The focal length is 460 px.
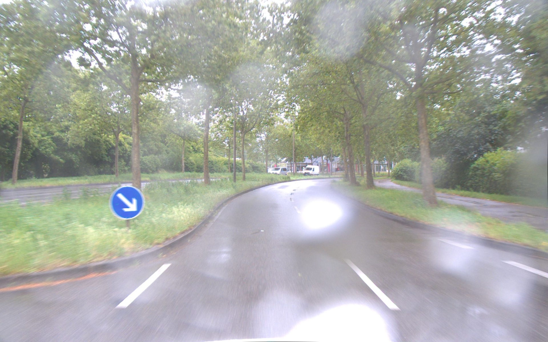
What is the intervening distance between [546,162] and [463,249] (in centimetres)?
1954

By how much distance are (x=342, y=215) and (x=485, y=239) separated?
20.3ft

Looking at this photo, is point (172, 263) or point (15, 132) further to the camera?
point (15, 132)

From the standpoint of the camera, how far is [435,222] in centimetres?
1318

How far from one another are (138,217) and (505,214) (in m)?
12.8

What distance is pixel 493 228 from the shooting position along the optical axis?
11451mm

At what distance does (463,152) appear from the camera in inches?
1481

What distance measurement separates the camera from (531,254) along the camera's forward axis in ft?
30.5

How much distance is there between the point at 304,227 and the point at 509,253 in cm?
514

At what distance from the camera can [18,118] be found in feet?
115

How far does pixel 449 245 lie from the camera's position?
33.5 feet

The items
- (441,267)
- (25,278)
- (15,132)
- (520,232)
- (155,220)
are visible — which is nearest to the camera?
(25,278)

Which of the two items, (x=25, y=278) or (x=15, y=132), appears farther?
(x=15, y=132)

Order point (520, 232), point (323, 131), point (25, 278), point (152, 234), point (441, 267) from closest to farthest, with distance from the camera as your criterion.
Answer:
point (25, 278), point (441, 267), point (152, 234), point (520, 232), point (323, 131)

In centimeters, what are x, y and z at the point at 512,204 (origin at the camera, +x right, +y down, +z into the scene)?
(1002, 149, 1972)

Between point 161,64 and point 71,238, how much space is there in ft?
37.0

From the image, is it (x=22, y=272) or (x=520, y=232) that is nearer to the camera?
(x=22, y=272)

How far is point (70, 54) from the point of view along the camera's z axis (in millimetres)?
18818

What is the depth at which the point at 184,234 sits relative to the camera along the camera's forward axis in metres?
8.78

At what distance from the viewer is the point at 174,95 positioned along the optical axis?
34427mm

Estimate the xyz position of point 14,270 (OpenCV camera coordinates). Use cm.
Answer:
(-358, 132, 623)

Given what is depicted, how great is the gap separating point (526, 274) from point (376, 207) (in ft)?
36.4

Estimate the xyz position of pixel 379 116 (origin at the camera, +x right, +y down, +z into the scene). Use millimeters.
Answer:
(7241, -3544, 33096)
